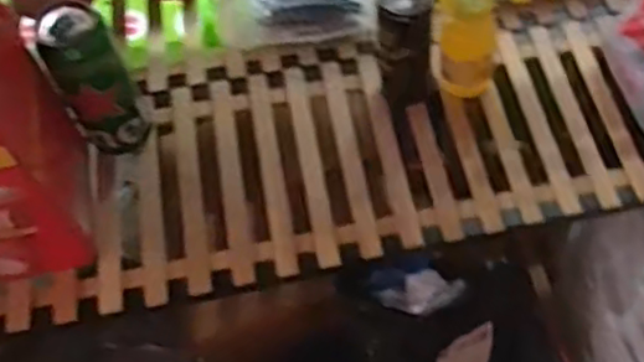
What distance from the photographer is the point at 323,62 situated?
0.874 meters

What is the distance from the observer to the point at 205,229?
2.567 ft

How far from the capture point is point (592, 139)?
0.789m

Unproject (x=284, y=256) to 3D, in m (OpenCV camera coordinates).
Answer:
(-0.033, 0.071, 0.761)

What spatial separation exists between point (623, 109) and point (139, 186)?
1.662 feet

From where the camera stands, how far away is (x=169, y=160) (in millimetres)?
834

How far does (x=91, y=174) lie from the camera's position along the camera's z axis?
0.826m

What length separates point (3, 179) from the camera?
642 mm

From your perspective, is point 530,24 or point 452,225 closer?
point 452,225

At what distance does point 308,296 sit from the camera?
0.829m

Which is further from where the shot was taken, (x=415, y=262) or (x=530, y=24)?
(x=530, y=24)

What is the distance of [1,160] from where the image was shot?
617 millimetres

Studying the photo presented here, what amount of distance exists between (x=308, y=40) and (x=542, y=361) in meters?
0.490

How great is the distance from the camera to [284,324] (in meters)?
0.833

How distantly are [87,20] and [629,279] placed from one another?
60.2 centimetres

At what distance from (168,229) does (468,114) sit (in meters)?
0.328

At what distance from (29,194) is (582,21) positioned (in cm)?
60.0

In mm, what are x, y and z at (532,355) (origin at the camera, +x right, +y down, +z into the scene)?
(267, 221, 972)

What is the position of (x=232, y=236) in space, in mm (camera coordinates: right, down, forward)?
(-83, 53, 775)

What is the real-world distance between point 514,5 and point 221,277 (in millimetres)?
457
